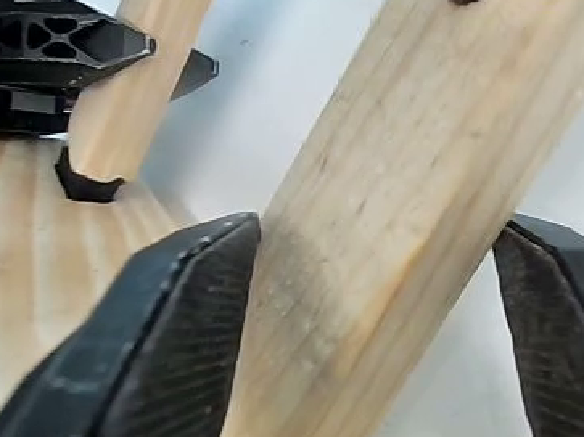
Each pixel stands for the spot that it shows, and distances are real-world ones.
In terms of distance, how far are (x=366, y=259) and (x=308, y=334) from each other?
0.02 m

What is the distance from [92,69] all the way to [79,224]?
5.8 centimetres

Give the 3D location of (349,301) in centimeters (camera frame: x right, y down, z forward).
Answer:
(1.0, 1.5, 8.6)

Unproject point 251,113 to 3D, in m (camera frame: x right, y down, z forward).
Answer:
(-0.016, -0.043, 0.201)

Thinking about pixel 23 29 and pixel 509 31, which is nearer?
pixel 509 31

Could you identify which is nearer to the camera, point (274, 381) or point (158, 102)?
point (274, 381)

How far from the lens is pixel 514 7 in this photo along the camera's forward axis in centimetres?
7.1

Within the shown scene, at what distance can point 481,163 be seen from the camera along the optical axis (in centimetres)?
7.3

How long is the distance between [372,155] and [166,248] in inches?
1.54

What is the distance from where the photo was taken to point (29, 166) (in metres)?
0.23

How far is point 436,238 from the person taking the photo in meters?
0.07

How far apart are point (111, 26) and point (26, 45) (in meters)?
0.03

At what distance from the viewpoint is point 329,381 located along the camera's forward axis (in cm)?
8.4

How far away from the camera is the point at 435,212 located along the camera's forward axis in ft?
0.25

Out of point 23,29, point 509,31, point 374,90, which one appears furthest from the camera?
point 23,29

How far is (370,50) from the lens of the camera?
0.10 metres

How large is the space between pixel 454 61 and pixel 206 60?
0.17 meters

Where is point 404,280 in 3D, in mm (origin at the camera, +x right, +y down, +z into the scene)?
(18, 10, 78)

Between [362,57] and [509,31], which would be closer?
[509,31]

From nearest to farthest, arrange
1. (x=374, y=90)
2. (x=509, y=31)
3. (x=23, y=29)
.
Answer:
(x=509, y=31) < (x=374, y=90) < (x=23, y=29)

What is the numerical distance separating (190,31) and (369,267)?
0.489 ft

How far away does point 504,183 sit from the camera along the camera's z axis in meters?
0.08

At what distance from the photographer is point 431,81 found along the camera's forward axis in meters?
0.08
